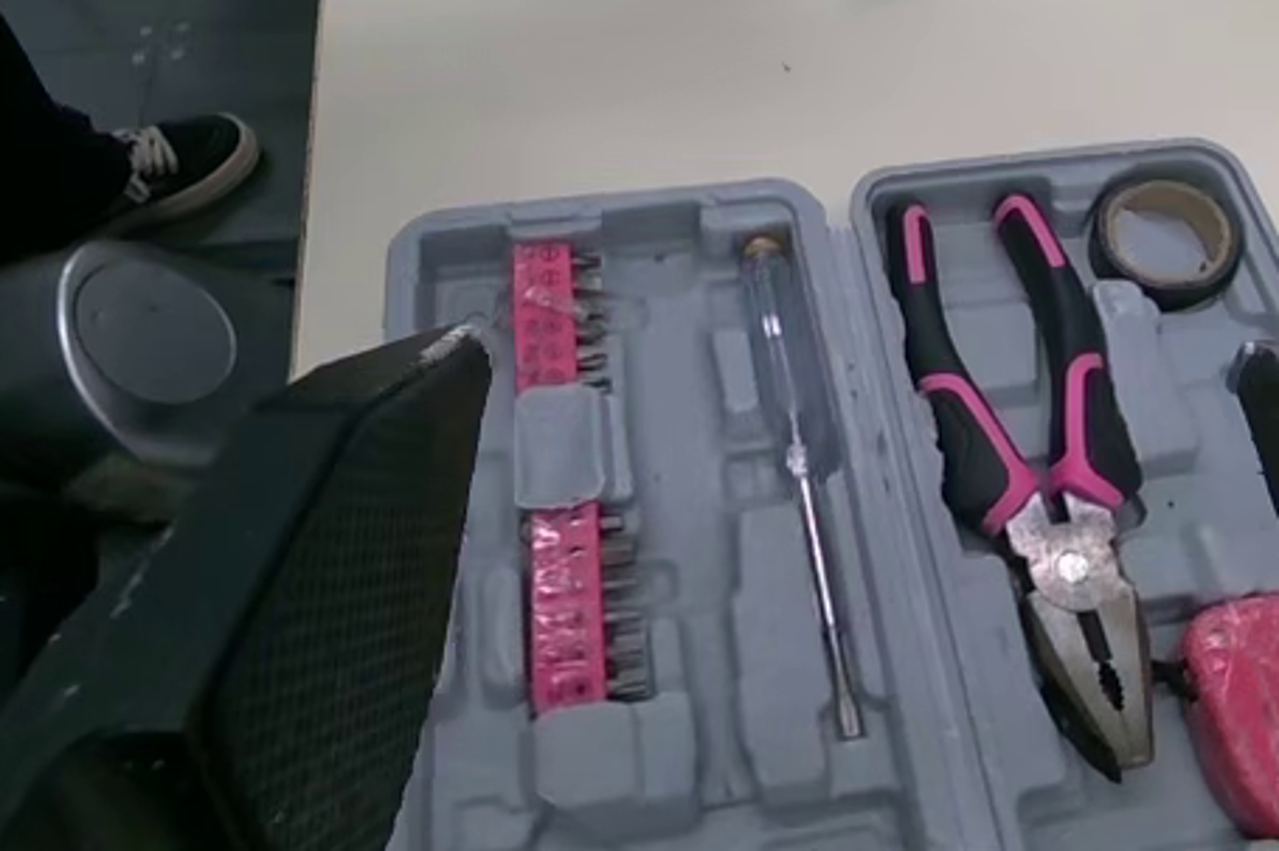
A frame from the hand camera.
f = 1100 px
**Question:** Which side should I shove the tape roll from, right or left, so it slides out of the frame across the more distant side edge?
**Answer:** right

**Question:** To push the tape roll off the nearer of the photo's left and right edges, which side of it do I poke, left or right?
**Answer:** left

